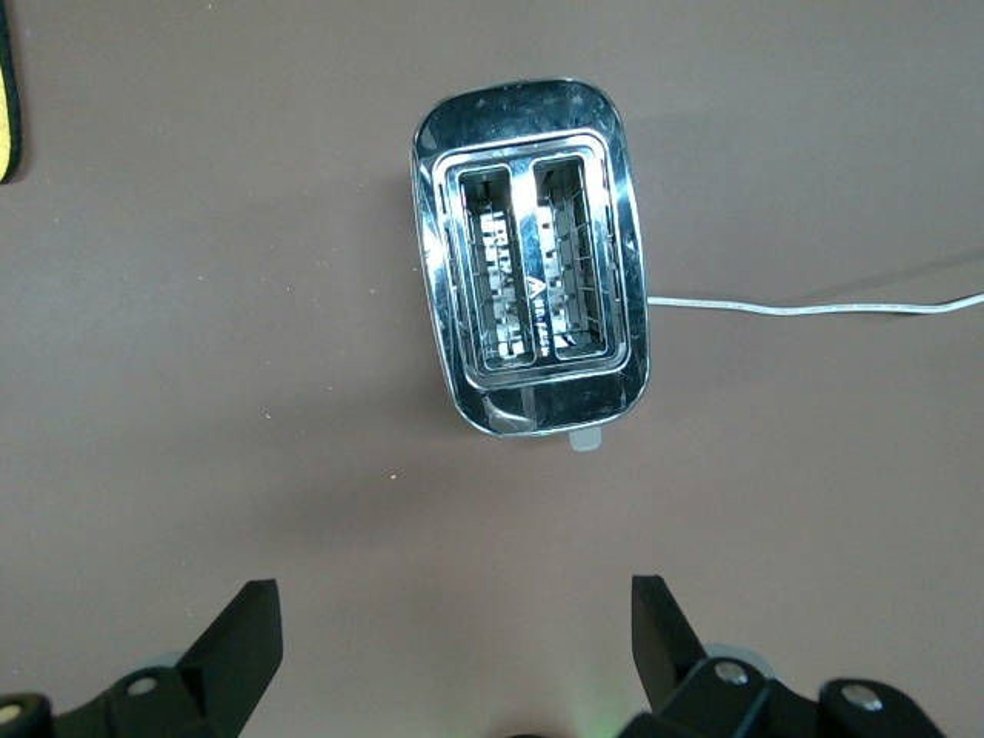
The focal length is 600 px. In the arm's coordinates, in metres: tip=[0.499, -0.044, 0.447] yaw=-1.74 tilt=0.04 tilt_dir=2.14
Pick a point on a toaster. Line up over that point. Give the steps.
Toaster: at (531, 262)
Going straight down, the gripper lands at: (489, 398)
Error right in the image ≈ 0.031 m
Error up in the image ≈ 0.098 m
Image right, in the arm's axes = (cos(yaw), sin(yaw)) = (cos(-1.74), sin(-1.74)) = (-0.168, -0.986)
Image up, in the arm's axes = (-sin(yaw), cos(yaw)) = (0.986, -0.168)
Move = error right × image right + error up × image up = 0.031 × (-0.168, -0.986) + 0.098 × (0.986, -0.168) = (0.091, -0.047) m
Goal = tip + move = (0.499, -0.044) + (0.091, -0.047) = (0.590, -0.091) m
Length of the move = √(0.091² + (-0.047)²) = 0.102 m
Lined up to begin with (within 0.02 m)? 0.102 ≥ 0.02, so no
